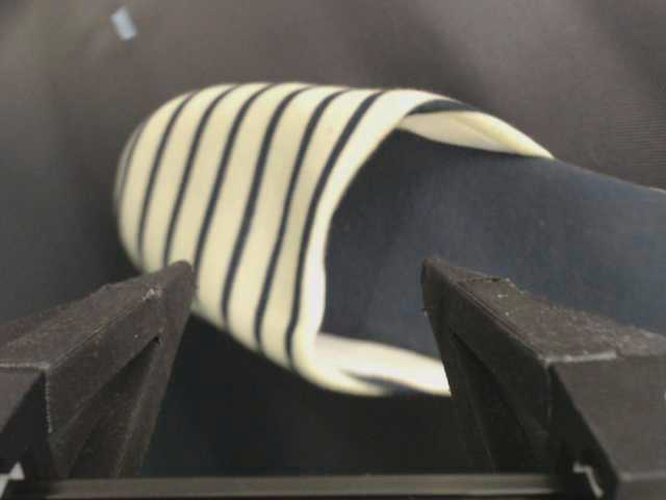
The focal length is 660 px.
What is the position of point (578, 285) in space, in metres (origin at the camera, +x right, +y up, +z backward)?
(0.087, -0.014, -0.223)

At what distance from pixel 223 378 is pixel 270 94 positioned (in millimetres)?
131

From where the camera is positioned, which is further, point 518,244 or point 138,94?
point 138,94

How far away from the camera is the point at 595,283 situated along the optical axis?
0.220 metres

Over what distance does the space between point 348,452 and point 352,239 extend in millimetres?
88

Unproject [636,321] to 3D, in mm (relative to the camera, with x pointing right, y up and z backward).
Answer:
(102, -24, -213)

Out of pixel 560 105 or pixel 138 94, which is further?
pixel 138 94

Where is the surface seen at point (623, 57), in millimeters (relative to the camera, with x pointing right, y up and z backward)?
(111, 69, -242)

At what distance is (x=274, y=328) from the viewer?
0.245 metres

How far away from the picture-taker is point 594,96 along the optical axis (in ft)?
0.801

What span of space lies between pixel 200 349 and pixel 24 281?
0.132 m

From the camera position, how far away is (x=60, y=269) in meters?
0.364

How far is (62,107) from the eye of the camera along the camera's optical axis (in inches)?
14.67

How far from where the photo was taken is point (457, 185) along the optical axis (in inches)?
9.75

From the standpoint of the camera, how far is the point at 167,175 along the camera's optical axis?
0.966ft

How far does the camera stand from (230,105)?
0.921 ft

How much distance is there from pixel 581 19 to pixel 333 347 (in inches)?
6.10

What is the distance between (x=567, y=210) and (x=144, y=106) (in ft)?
0.728

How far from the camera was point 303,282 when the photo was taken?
236 mm

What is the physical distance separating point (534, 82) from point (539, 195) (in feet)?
0.164
